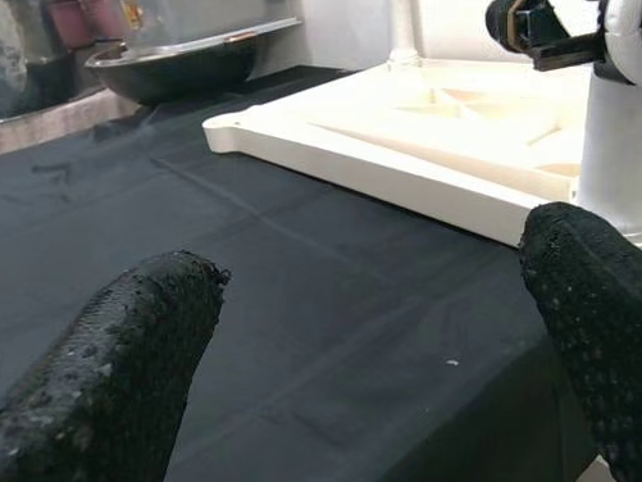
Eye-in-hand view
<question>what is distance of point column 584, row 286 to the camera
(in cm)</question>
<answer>The depth is 7.7 cm.</answer>
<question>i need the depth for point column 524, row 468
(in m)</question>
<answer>Depth: 0.256 m.</answer>
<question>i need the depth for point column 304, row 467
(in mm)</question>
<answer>The camera is 223 mm from point column 304, row 467.</answer>
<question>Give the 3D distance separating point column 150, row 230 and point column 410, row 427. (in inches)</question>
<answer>11.7 in</answer>
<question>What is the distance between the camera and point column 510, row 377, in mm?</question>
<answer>Somewhere near 246 mm.</answer>
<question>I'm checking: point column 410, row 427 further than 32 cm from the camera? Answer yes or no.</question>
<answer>No.</answer>
